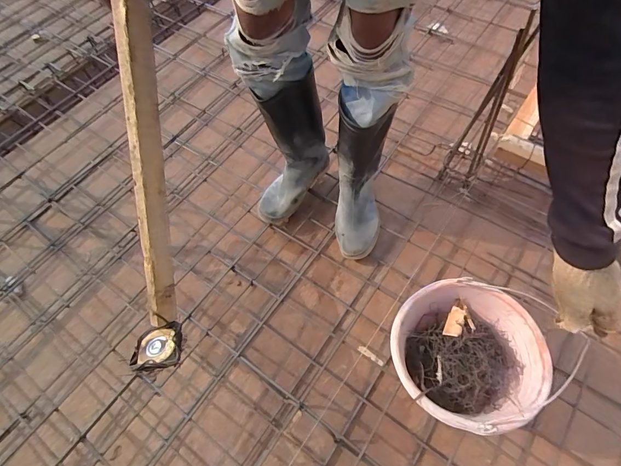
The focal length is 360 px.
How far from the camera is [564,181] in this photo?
0.354 m

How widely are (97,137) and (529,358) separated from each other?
145.0 cm

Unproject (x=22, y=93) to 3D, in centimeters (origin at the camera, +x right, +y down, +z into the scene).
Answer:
(-113.0, -54.6, 140.1)

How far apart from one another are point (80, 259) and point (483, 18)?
174.5 cm

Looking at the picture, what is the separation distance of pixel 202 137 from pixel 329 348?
82.4 cm

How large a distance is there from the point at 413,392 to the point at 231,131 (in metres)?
1.000

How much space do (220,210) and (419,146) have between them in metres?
0.658

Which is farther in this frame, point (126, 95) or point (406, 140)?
point (406, 140)

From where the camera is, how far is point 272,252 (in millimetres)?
1002

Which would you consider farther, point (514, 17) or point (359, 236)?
point (514, 17)

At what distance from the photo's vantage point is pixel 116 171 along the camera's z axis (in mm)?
1204

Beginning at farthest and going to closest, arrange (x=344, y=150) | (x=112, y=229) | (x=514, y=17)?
(x=514, y=17) > (x=112, y=229) > (x=344, y=150)

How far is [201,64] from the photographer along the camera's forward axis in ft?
4.737

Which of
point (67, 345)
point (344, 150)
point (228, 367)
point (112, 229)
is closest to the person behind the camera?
point (344, 150)

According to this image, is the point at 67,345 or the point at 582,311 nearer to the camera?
the point at 582,311

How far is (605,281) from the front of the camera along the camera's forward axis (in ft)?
1.348

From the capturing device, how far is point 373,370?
84.1 cm

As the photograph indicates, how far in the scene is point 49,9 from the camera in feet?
5.831

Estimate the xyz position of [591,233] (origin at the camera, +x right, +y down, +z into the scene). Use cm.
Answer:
(27.7, 0.0, 35.3)

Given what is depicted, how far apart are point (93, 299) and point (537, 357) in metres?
1.076

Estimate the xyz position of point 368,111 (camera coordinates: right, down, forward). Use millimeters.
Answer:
(105, -221, 650)

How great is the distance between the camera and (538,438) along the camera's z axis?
29.49 inches

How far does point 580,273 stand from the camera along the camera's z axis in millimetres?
407
